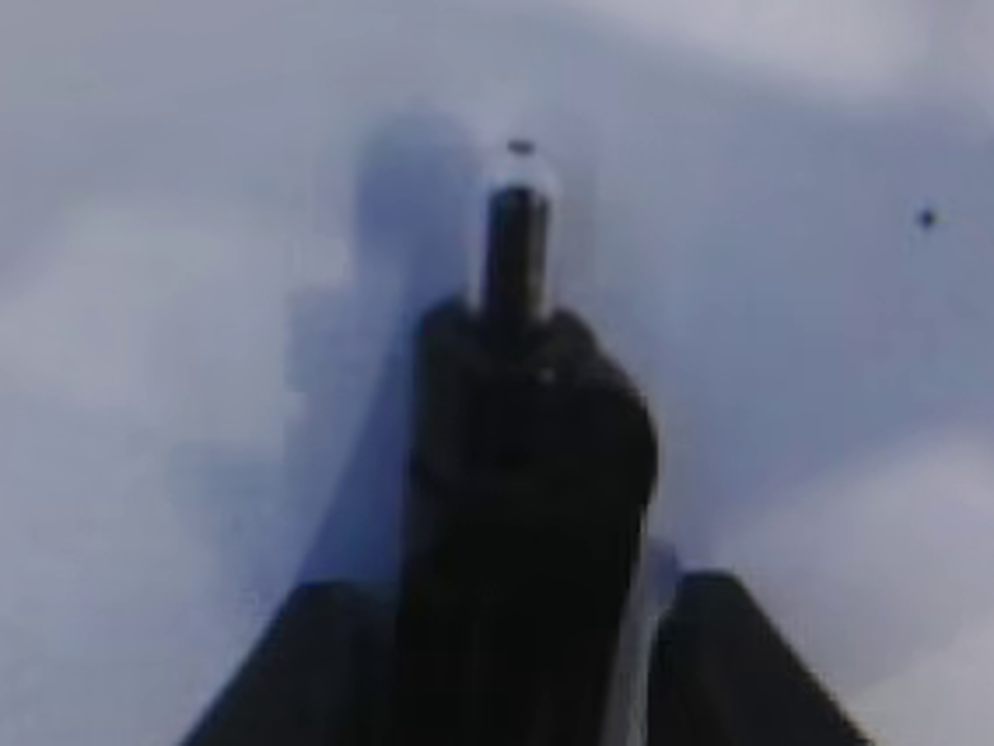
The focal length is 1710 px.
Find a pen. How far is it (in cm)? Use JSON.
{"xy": [533, 439], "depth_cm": 10.5}
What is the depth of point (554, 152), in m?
0.106
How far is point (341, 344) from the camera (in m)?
0.110
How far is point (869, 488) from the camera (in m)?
0.117
